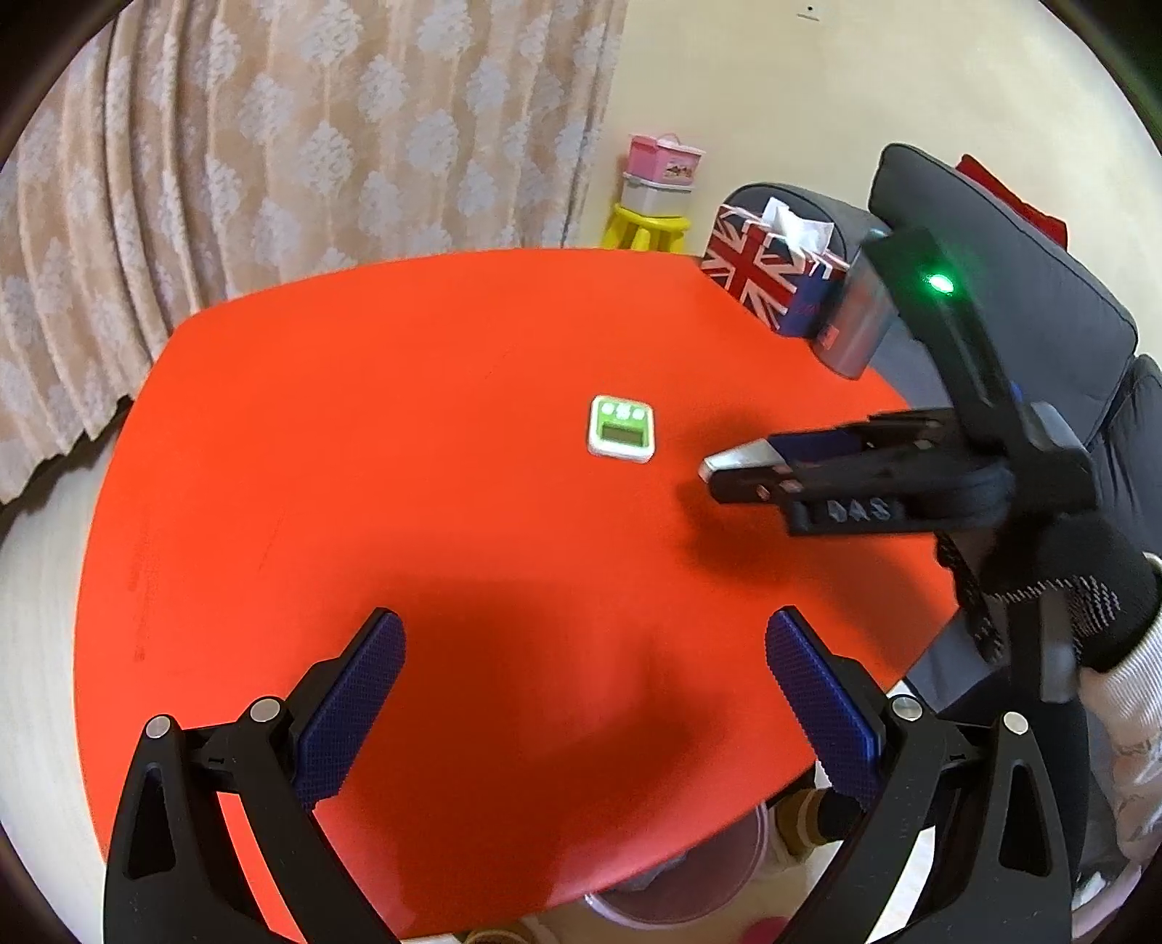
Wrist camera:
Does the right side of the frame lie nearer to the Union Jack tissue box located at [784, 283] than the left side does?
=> Yes
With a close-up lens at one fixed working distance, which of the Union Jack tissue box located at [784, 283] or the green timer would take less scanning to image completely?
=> The green timer
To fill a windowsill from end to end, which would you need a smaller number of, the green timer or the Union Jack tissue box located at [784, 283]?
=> The Union Jack tissue box
